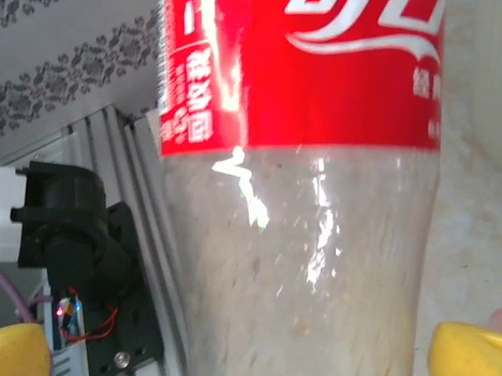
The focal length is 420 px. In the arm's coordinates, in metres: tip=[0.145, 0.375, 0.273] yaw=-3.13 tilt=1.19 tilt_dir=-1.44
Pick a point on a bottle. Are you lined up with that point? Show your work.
Bottle: pixel (301, 87)
Where the gripper would land if lowered vertically: (239, 344)
Offset right in the image ≈ 0.025 m
Offset up in the image ≈ 0.025 m
Image right, in the arm's axes = (cos(yaw), sin(yaw)) = (cos(-3.13), sin(-3.13)) = (-1.000, -0.012)
Image up, in the arm's axes = (-sin(yaw), cos(yaw)) = (0.012, -1.000)
Move = offset right × image right + offset up × image up = 0.025 × (-1.000, -0.012) + 0.025 × (0.012, -1.000) = (-0.025, -0.025) m
Target = tip + move = (0.145, 0.375) + (-0.025, -0.025) = (0.120, 0.350) m
Distance to move = √((-0.025)² + (-0.025)²) = 0.035 m
Lined up (within 0.02 m)? 0.035 ≥ 0.02, so no
